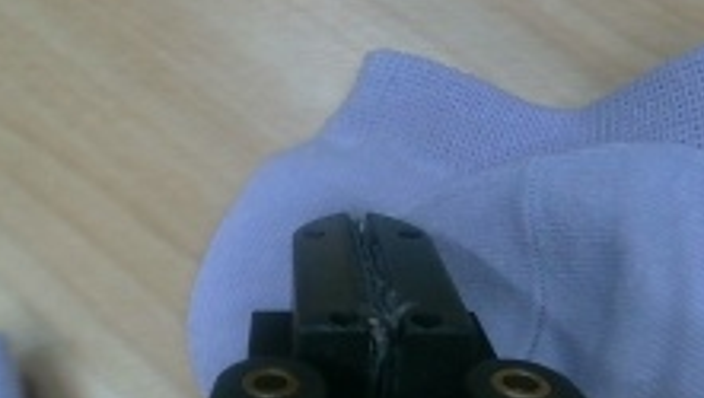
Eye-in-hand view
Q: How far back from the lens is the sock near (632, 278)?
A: 8.8 cm
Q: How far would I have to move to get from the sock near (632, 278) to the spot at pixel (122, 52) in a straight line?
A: 10.5 cm
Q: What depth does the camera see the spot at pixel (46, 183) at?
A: 13.2 cm
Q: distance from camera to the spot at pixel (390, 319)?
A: 7.7 cm
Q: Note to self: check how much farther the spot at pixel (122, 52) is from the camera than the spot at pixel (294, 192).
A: 3.5 cm
